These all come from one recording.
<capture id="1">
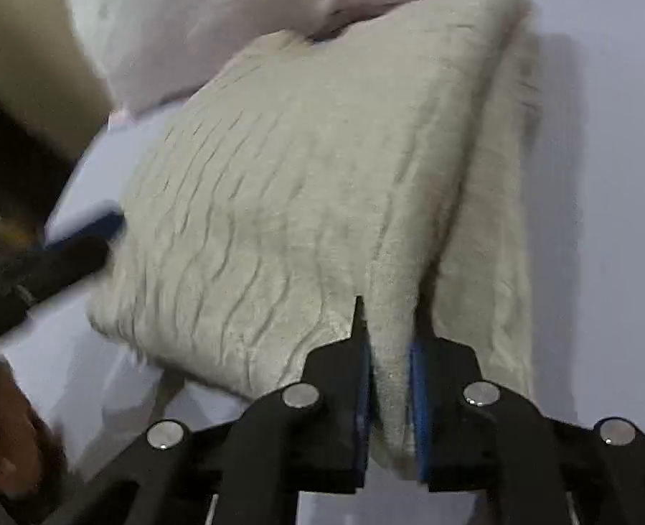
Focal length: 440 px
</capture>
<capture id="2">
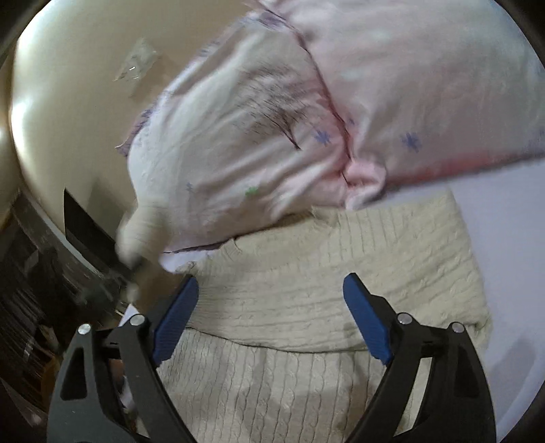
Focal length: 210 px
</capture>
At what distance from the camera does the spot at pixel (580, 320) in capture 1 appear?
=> About 11.9 centimetres
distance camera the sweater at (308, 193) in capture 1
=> About 14.3 centimetres
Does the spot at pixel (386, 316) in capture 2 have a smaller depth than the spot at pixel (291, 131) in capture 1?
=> Yes
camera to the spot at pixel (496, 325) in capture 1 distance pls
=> About 11.4 centimetres
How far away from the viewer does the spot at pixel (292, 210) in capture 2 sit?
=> About 31.2 centimetres
